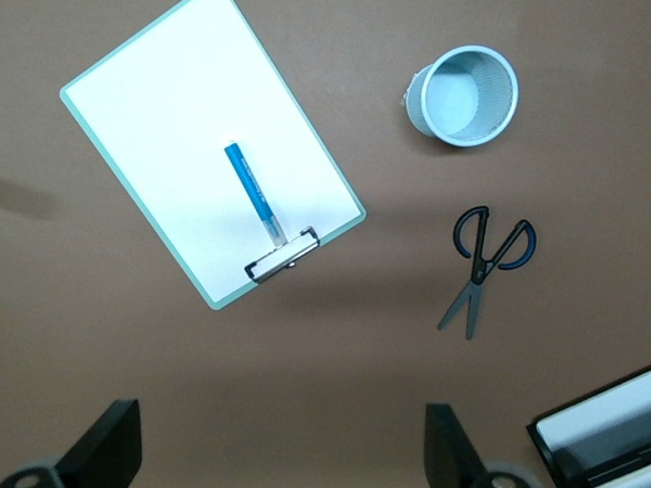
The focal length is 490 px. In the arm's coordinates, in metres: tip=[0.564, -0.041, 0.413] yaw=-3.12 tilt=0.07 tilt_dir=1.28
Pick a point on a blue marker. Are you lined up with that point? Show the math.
Blue marker: at (233, 152)
Going straight down, the gripper lands at: (314, 225)
Offset right in the picture ~ -0.088 m
Offset up in the picture ~ 0.085 m
Picture right, in the arm's axes = (cos(yaw), sin(yaw)) = (cos(-3.12), sin(-3.12)) = (-1.000, -0.022)
Picture up, in the arm's axes = (-sin(yaw), cos(yaw)) = (0.022, -1.000)
Move = offset right * picture right + offset up * picture up = -0.088 * (-1.000, -0.022) + 0.085 * (0.022, -1.000) = (0.090, -0.083) m
Target = tip + move = (0.564, -0.041) + (0.090, -0.083) = (0.654, -0.124) m
Length of the move = sqrt(0.090**2 + (-0.083)**2) = 0.122 m
Lined up (within 0.02 m)? 0.122 >= 0.02, so no
